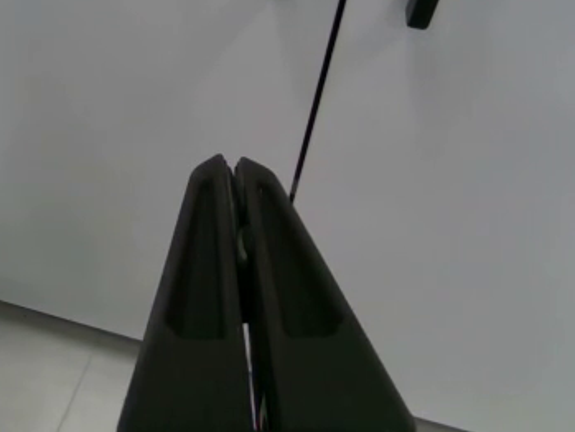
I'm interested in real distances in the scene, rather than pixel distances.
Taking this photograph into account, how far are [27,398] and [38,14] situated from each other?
0.548 m

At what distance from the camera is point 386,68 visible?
34.6 cm

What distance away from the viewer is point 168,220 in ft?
1.567

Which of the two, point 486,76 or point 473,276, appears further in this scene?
point 473,276

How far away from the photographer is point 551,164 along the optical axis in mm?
388

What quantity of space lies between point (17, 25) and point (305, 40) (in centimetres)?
20.4

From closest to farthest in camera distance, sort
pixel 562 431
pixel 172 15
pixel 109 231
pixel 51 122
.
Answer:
pixel 172 15, pixel 51 122, pixel 109 231, pixel 562 431

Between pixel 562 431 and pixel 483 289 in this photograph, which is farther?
pixel 562 431

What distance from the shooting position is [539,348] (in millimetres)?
537

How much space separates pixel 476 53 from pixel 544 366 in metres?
0.351

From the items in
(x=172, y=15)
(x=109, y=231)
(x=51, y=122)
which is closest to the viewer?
(x=172, y=15)

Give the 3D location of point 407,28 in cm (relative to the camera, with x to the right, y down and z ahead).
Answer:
(6.9, -11.0, 32.5)

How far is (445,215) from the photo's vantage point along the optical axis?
1.417 ft

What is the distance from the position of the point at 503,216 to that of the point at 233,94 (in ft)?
0.720

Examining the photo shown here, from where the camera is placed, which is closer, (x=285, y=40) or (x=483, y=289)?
(x=285, y=40)

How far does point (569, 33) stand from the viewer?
320 millimetres

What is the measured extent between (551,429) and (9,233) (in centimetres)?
62.7

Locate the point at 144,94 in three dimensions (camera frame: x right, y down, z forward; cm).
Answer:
(-10.6, -8.9, 37.8)

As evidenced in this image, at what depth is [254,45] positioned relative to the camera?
341 mm

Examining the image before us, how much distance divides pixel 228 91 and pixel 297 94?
4.8 cm

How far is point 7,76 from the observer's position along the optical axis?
0.380m

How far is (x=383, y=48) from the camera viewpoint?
13.22 inches

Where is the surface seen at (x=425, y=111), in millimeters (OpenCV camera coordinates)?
(88, -69, 366)
